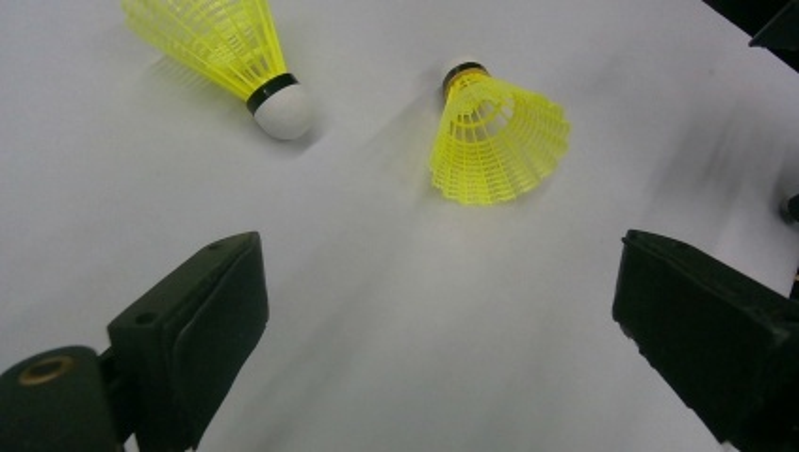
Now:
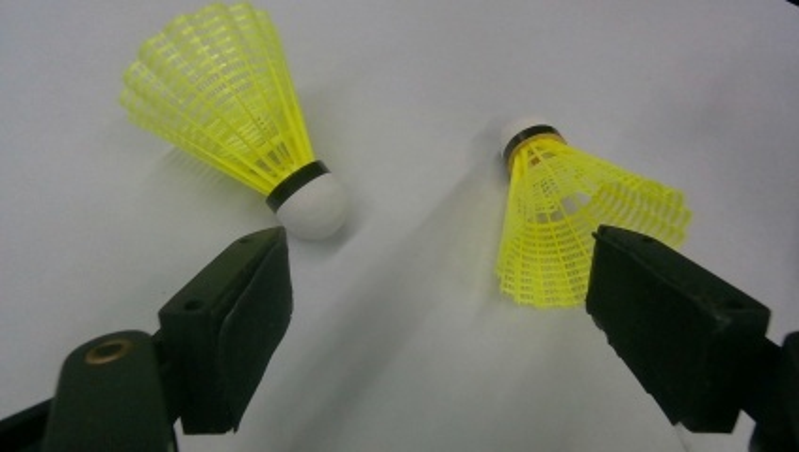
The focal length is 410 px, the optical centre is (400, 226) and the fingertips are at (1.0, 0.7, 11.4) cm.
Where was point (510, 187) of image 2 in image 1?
[444, 109]
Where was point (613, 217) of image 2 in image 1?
[522, 136]
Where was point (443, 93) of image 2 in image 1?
[397, 35]
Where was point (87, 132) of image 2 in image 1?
[79, 38]
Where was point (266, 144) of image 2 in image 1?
[249, 53]
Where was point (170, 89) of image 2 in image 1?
out of view
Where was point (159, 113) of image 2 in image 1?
[157, 19]
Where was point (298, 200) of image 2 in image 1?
[274, 101]
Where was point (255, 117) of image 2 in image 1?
[240, 29]
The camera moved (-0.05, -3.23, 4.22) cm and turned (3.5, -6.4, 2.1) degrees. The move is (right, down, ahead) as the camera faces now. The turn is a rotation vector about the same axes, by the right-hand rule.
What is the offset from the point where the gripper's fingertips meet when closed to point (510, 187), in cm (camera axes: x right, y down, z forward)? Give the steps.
Match in image 1: (444, 109)
Lens distortion: small
Corrected for the turn = (444, 109) rotated by (-3.5, 6.4, -2.1) degrees = (486, 131)
Disparity in y = 131 - 187 = -56 px
Pixels from centre = 131 - 226 = -95 px
Depth = (focal length * move down - pixels from centre * move ahead) / disparity = (410 * (-3.23) - (-95) * 4.22) / (-56) = (-1324.3 - (-400.9)) / (-56) = -923.4 / (-56) = 16.5 cm
Right of the camera = (x - centre x) * depth / focal length = (510 - 400) * 16.5 / 410 = 4.4 cm
Down from the camera = (y - centre y) * depth / focal length = (187 - 226) * 16.5 / 410 = -1.6 cm
From the fingertips = (right, down, depth) - fingertips = (4.4, -1.6, 16.5) - (1.0, 0.7, 11.4) = (3.4, -2.3, 5.1) cm
Between the fingers? no
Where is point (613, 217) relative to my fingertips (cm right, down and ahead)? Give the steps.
Match in image 1: (522, 136)
Lens distortion: small
Corrected for the turn = (522, 136) rotated by (-3.5, 6.4, -2.1) degrees = (569, 154)
Disparity in y = 154 - 217 = -63 px
Pixels from centre = 154 - 226 = -72 px
Depth = (focal length * move down - pixels from centre * move ahead) / disparity = (410 * (-3.23) - (-72) * 4.22) / (-63) = (-1324.3 - (-303.84)) / (-63) = -1020.46 / (-63) = 16.2 cm
Right of the camera = (x - centre x) * depth / focal length = (613 - 400) * 16.2 / 410 = 8.4 cm
Down from the camera = (y - centre y) * depth / focal length = (217 - 226) * 16.2 / 410 = -0.4 cm
From the fingertips = (right, down, depth) - fingertips = (8.4, -0.4, 16.2) - (1.0, 0.7, 11.4) = (7.4, -1.1, 4.8) cm
Between the fingers? no
